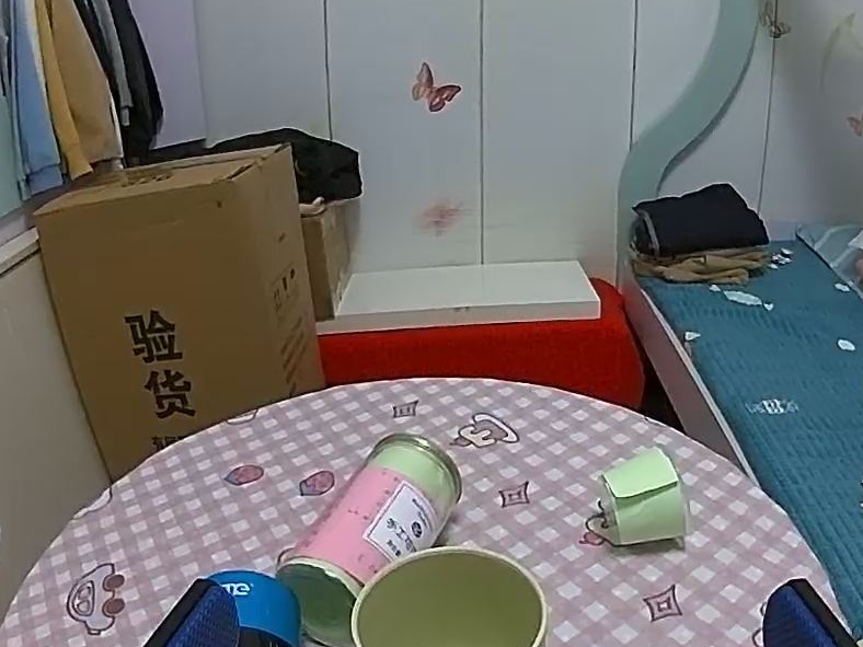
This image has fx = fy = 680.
<question>If the image were cropped to keep only x < width / 2, would the part of the cardboard box at (183, 315) be cut out?</question>
<answer>no</answer>
<question>Suppose you stand behind the camera facing the same way. Which shoulder, right or left, is the cardboard box at (183, 315) farther from?</question>
<answer>right</answer>
